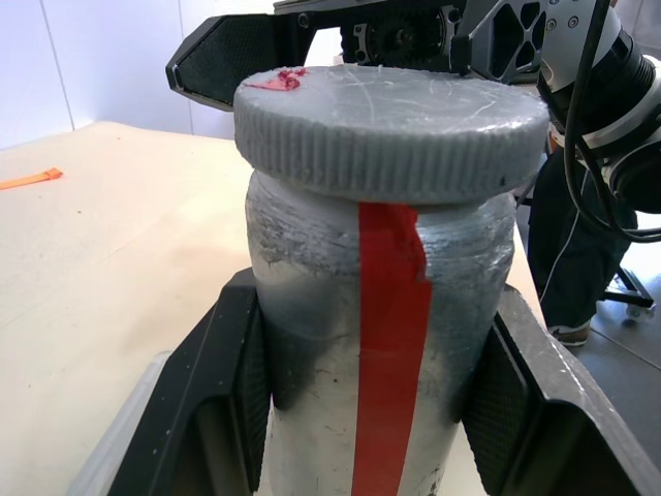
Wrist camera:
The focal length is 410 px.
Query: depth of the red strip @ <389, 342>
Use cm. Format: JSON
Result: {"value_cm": 6.1}
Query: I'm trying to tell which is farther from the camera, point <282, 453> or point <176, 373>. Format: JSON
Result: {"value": "point <282, 453>"}
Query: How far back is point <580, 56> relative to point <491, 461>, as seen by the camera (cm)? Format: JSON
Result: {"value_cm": 14.2}
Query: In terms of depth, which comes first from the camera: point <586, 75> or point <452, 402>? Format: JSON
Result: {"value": "point <452, 402>"}
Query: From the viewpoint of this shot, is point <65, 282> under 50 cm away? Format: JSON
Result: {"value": true}
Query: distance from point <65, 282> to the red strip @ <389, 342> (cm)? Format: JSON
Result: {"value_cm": 36.2}
